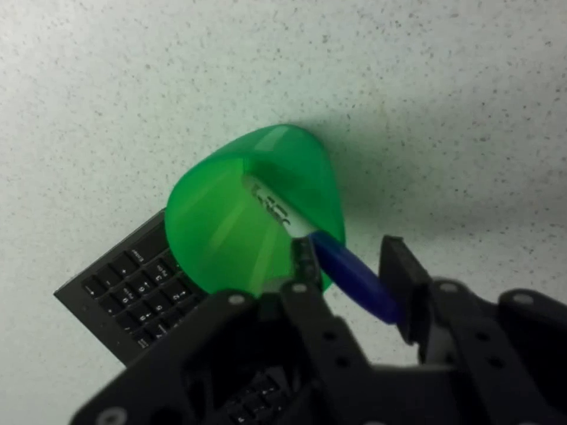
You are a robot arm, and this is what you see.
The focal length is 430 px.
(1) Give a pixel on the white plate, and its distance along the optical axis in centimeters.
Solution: No white plate visible.
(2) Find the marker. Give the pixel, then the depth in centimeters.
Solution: (356, 280), 16.0cm
